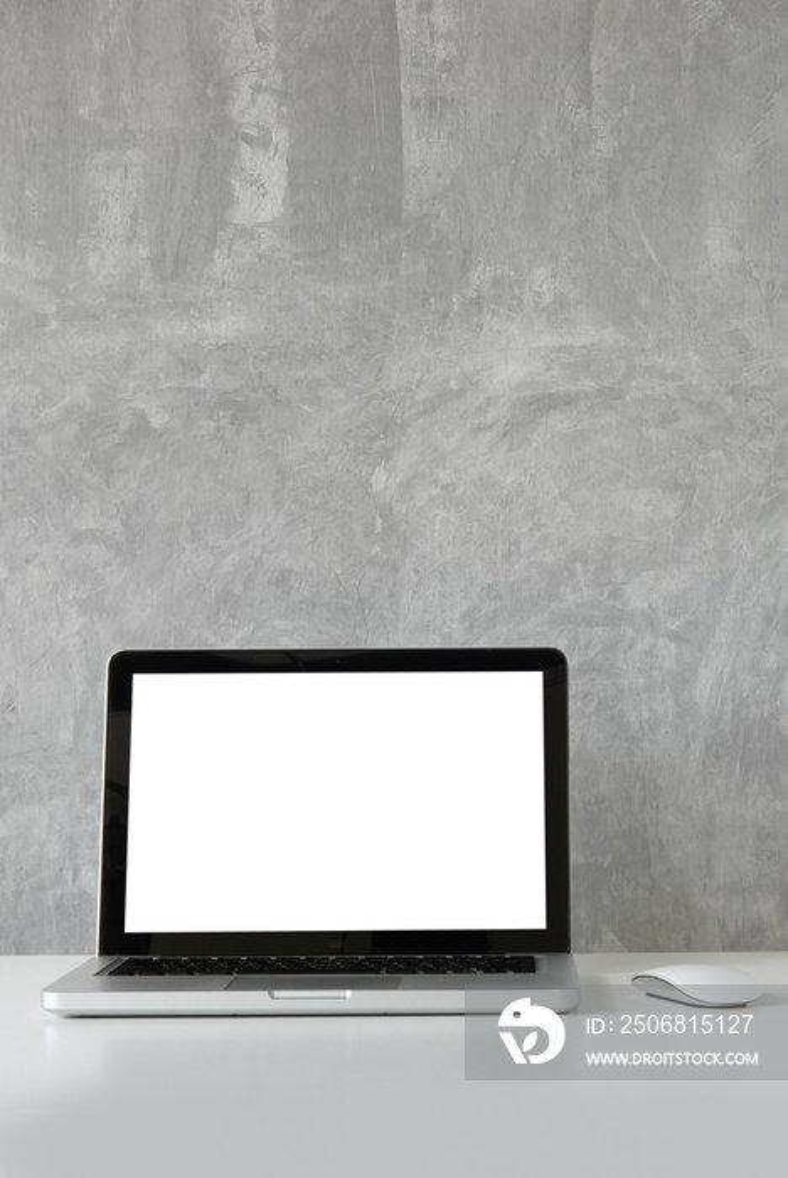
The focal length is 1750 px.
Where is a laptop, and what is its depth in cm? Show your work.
Pixel: (330, 835)
Edges: (103, 860), (568, 810)
Size in the image = √((568 − 103)² + (860 − 810)²) = 468 px
True size ≈ 31.9 cm
Depth = focal length × true size ÷ size in the image = 1750 × 31.9 ÷ 468 = 119.3 cm
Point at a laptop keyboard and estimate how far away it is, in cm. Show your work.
Pixel: (327, 966)
Edges: (108, 973), (532, 963)
Size in the image = √((532 − 108)² + (973 − 963)²) = 424 px
True size ≈ 28.0 cm
Depth = focal length × true size ÷ size in the image = 1750 × 28.0 ÷ 424 = 115.6 cm
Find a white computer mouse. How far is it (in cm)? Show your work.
Pixel: (699, 985)
Edges: (632, 980), (761, 990)
Size in the image = √((761 − 632)² + (990 − 980)²) = 129 px
True size ≈ 8.2 cm
Depth = focal length × true size ÷ size in the image = 1750 × 8.2 ÷ 129 = 111.2 cm
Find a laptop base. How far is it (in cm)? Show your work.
Pixel: (303, 990)
Edges: (41, 995), (576, 985)
Size in the image = √((576 − 41)² + (995 − 985)²) = 535 px
True size ≈ 33.3 cm
Depth = focal length × true size ÷ size in the image = 1750 × 33.3 ÷ 535 = 108.9 cm
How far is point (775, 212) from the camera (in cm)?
132.7
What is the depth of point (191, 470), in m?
1.316
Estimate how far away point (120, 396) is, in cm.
132.1
